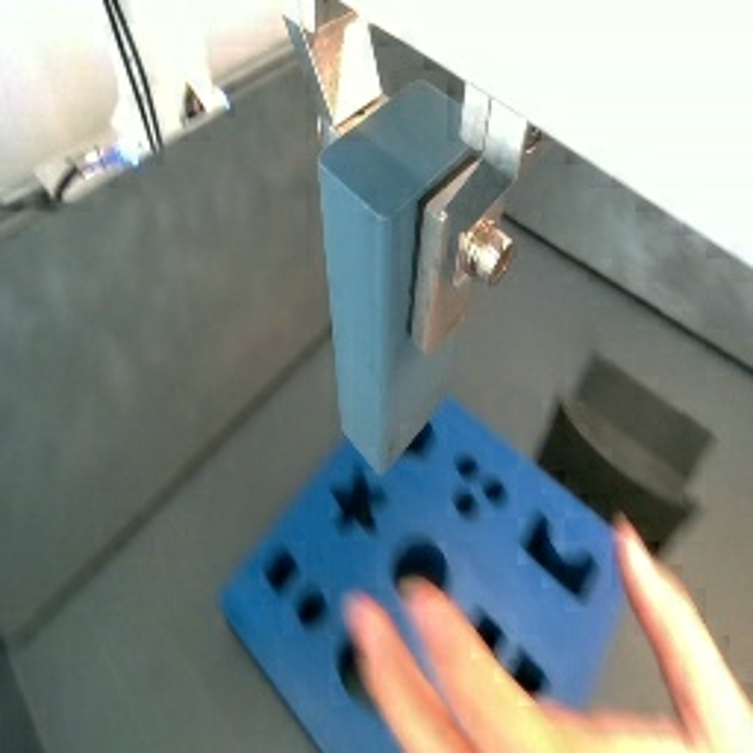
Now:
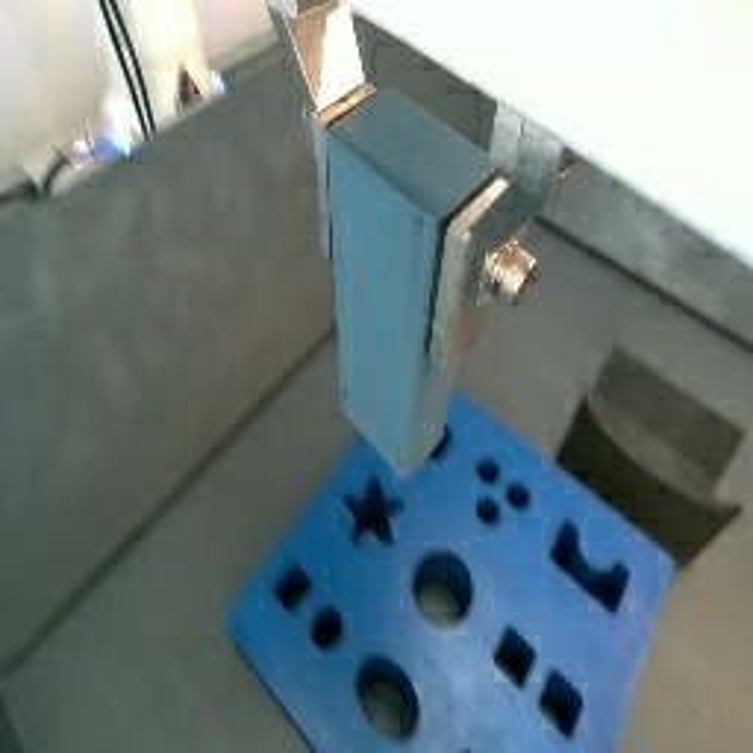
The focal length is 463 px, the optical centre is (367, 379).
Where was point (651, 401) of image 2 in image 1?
[627, 404]
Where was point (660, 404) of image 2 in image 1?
[636, 407]
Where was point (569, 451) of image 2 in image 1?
[548, 453]
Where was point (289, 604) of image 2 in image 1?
[277, 585]
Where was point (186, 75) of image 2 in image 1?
[192, 92]
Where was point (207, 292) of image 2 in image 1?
[207, 296]
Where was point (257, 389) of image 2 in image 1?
[253, 388]
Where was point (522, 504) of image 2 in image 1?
[497, 497]
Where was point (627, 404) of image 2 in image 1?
[605, 407]
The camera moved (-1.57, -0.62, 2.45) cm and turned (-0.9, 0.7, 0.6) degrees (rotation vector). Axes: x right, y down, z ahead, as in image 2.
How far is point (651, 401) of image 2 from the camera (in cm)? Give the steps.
In image 1: (627, 404)
Lens distortion: small
Corrected for the turn = (627, 404) rotated by (0.9, -0.7, -0.6) degrees = (620, 394)
Shift in x = 620 - 651 = -31 px
Pixels from centre = 620 - 367 = 253 px
Depth = (focal length * move right - pixels from centre * move ahead) / shift = (463 * (-1.57) - 253 * 2.45) / (-31) = (-726.91 - 619.85) / (-31) = -1346.76 / (-31) = 43.4 cm
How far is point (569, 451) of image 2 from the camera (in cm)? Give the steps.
In image 1: (548, 453)
Lens distortion: small, but non-square pixels can throw off triangulation
Estimated depth: about 40.8 cm
